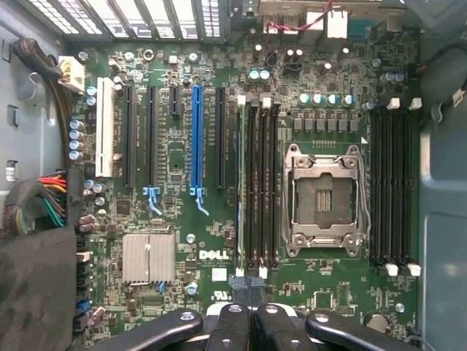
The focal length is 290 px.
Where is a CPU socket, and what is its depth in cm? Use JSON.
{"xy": [323, 195], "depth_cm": 26.7}
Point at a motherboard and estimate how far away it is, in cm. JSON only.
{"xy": [234, 160], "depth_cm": 26.7}
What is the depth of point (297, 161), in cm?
26.3
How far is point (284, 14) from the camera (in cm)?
25.0
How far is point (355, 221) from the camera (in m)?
0.265
